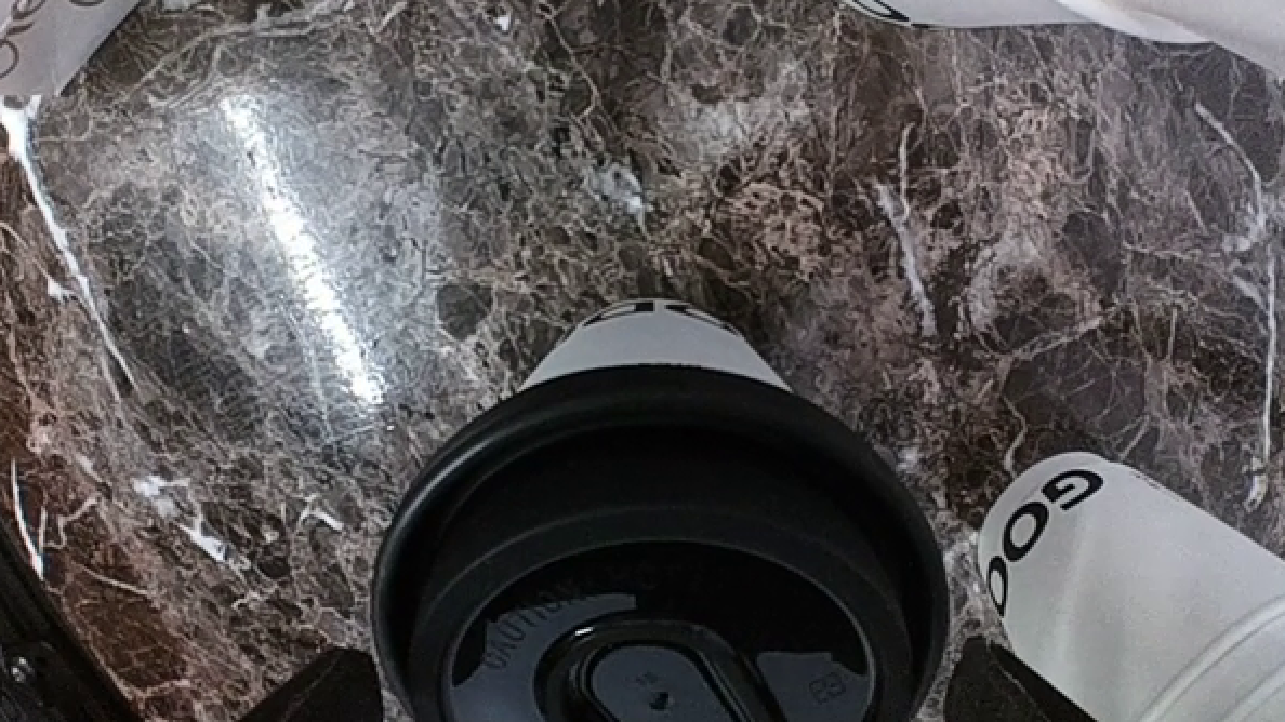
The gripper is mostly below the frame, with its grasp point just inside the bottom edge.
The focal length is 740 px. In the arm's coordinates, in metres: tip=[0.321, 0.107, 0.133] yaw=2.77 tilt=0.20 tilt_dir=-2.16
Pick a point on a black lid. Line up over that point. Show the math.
Black lid: pixel (660, 591)
Where the gripper would land: (664, 697)
Error right in the image ≈ 0.000 m
Error up in the image ≈ 0.019 m
Image right, in the arm's axes = (cos(yaw), sin(yaw)) = (cos(2.77), sin(2.77)) = (-0.932, 0.363)
Image up, in the arm's axes = (-sin(yaw), cos(yaw)) = (-0.363, -0.932)
Move = error right × image right + error up × image up = 0.000 × (-0.932, 0.363) + 0.019 × (-0.363, -0.932) = (-0.007, -0.018) m
Goal = tip + move = (0.321, 0.107) + (-0.007, -0.018) = (0.314, 0.089) m
Length of the move = √((-0.007)² + (-0.018)²) = 0.019 m
Lined up to begin with (within 0.02 m)? 0.019 < 0.02, so yes
